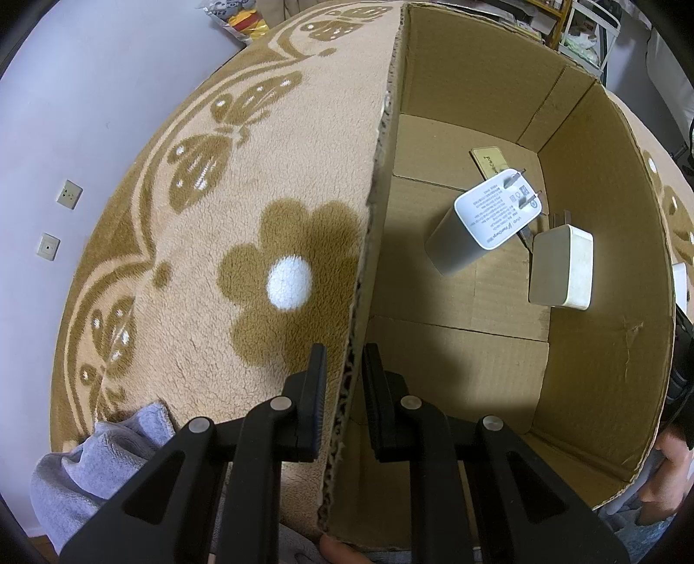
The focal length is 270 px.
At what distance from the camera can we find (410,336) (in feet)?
0.516

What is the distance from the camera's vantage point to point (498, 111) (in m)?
0.151

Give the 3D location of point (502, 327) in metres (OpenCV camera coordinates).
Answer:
(0.105, 0.029, 0.153)

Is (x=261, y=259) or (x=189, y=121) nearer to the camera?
(x=261, y=259)

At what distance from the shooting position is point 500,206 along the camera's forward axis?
10.7cm

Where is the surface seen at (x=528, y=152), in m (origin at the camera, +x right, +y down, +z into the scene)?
(0.164, -0.117, 0.175)

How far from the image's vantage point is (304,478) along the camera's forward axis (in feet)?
0.481

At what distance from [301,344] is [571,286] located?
17.0 cm

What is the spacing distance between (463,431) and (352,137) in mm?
209

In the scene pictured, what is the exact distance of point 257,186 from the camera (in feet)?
0.640

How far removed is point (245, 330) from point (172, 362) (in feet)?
0.237

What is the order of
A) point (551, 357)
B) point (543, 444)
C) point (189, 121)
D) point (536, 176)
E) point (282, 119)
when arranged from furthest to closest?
point (189, 121), point (282, 119), point (536, 176), point (551, 357), point (543, 444)

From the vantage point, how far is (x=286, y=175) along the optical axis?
193 millimetres

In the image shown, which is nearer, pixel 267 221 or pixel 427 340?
pixel 427 340

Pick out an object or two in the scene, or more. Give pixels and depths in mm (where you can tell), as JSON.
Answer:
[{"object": "card", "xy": [492, 161], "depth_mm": 172}, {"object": "cardboard box", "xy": [607, 347]}]

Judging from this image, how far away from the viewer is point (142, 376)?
0.170m

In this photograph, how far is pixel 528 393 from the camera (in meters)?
0.142

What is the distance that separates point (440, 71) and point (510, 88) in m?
0.053
